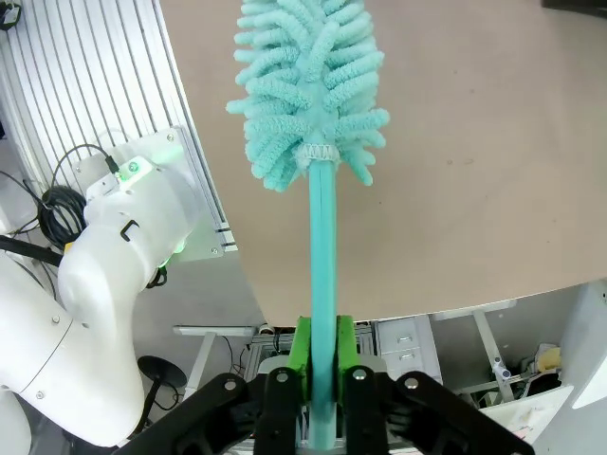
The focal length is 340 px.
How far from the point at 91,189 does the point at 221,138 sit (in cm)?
34.6

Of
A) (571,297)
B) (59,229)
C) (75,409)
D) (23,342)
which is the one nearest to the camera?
(23,342)

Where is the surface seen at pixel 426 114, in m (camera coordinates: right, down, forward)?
(0.125, -0.122, 0.318)

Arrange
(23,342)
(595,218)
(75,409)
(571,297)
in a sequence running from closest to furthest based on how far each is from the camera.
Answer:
(23,342) < (75,409) < (595,218) < (571,297)

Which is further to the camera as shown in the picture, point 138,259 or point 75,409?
point 138,259

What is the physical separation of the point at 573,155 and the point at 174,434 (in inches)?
18.10

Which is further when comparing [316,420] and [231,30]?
[231,30]

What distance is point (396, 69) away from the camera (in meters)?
0.297

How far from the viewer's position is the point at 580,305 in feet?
5.115

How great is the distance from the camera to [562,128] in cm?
30.1

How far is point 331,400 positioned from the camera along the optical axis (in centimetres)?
11.7

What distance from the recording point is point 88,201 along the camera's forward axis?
21.40 inches

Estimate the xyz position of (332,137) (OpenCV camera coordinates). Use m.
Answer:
(0.011, -0.035, 0.121)

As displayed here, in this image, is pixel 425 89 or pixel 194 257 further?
pixel 194 257

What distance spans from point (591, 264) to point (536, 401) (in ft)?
3.630

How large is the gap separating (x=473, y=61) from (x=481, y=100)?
1.66 inches

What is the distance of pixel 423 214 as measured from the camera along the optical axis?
1.247 ft

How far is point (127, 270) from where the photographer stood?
377 millimetres

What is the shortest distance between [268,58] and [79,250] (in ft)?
1.161

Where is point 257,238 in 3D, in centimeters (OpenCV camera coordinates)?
(-5.7, 0.5, 41.7)

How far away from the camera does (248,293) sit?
1.751 meters

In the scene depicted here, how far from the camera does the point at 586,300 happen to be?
58.12 inches

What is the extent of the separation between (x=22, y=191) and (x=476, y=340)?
2.186 meters
